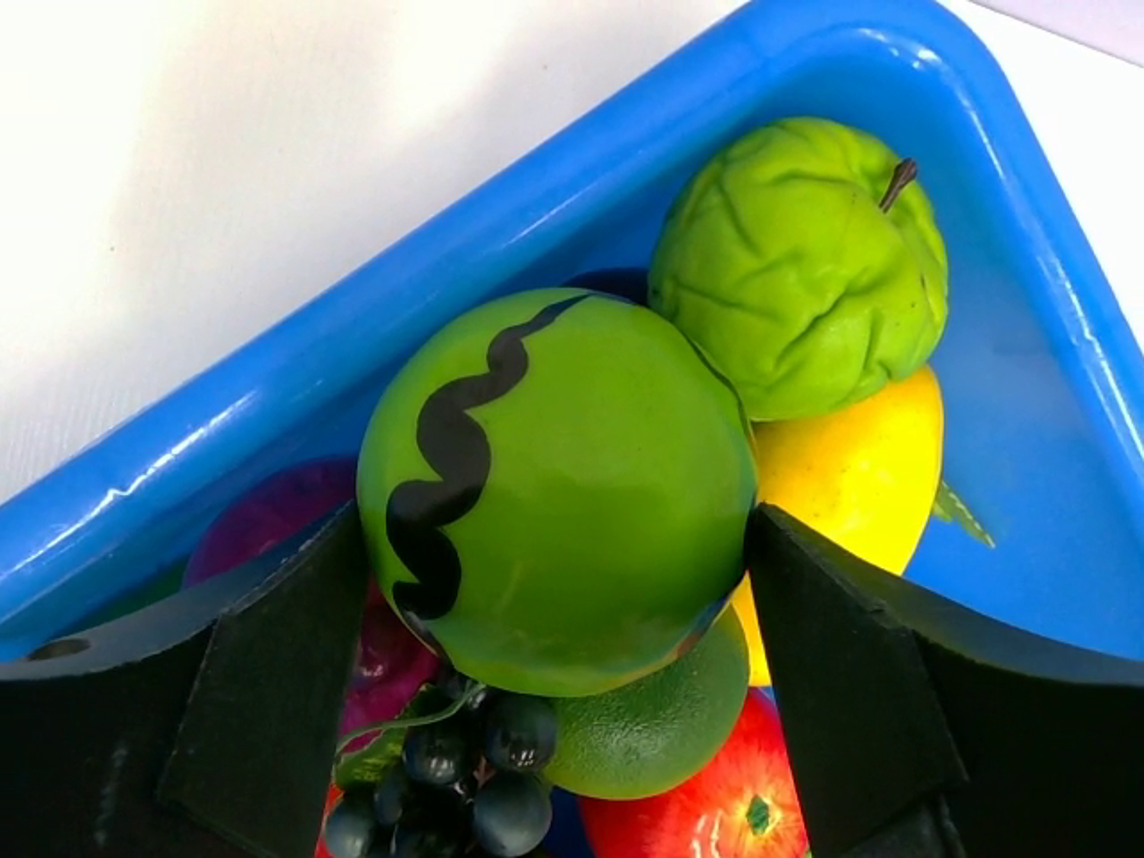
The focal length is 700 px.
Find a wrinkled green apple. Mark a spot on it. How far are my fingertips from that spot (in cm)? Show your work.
Where the fingertips would meet: pixel (565, 526), depth ≈ 14.9 cm
Wrinkled green apple: pixel (796, 269), depth ≈ 13.9 cm
Forward = object depth - fingertip depth = 13.9 - 14.9 = -1.0 cm
Right of the fingertips ≈ 4.6 cm
Down from the fingertips ≈ -5.3 cm
Total distance = √(forward² + right² + down²) = √((-1.0)² + 4.6² + (-5.3)²) = 7.1 cm
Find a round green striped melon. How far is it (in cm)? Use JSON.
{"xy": [590, 481], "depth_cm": 11.7}
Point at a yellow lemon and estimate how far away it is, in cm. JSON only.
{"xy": [849, 476], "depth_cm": 18.9}
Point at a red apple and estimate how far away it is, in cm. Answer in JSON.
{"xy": [715, 812], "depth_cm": 20.8}
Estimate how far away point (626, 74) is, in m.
0.255
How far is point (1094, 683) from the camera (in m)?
0.055
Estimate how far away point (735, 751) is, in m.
0.215
